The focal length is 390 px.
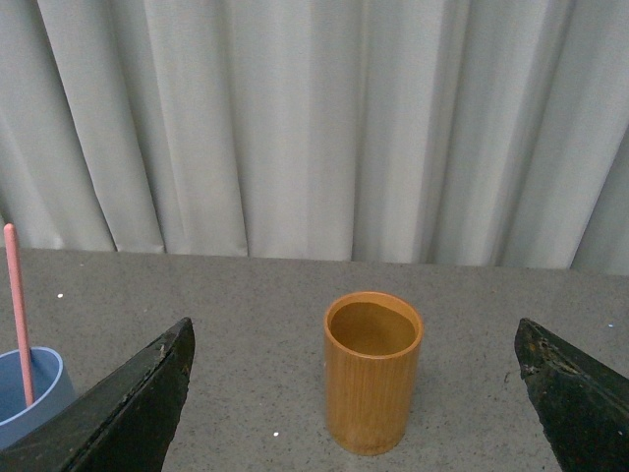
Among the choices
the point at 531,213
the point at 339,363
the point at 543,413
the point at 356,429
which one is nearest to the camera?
the point at 543,413

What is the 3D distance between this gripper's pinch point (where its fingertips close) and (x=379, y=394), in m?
0.239

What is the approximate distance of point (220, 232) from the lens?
0.625m

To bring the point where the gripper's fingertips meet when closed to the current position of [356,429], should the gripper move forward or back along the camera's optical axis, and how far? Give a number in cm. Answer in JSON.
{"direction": "forward", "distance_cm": 24.2}

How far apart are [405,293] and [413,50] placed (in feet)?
1.066

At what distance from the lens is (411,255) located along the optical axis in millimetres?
635

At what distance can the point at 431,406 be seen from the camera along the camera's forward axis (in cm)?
40.4

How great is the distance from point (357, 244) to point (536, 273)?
284mm

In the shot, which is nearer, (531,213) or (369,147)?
(369,147)

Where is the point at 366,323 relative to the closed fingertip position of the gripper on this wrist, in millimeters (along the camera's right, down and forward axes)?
(41, 56, 273)

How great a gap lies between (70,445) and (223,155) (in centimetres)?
52.8

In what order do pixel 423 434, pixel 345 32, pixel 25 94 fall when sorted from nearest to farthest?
pixel 423 434 < pixel 345 32 < pixel 25 94

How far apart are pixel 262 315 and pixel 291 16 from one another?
14.87 inches

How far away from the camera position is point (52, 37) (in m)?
0.473

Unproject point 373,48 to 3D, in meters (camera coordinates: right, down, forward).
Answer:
(0.077, -0.250, 0.506)

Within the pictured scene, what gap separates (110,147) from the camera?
550mm

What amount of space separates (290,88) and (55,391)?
41.8 cm

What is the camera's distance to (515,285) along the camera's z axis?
583 mm

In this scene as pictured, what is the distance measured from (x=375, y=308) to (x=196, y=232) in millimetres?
368

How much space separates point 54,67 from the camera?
0.515 metres

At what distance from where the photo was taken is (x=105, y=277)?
1.958 feet

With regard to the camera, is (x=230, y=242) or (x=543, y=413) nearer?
(x=543, y=413)

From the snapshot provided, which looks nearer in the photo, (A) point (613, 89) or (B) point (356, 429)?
(B) point (356, 429)

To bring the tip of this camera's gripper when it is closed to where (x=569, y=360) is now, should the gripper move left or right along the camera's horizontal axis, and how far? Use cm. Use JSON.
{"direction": "right", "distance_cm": 4.6}

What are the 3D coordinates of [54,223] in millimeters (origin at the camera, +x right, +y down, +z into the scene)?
(-431, -28, 642)

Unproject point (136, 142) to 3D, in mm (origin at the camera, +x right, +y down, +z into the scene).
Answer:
(-262, -145, 570)

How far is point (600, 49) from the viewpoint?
491mm
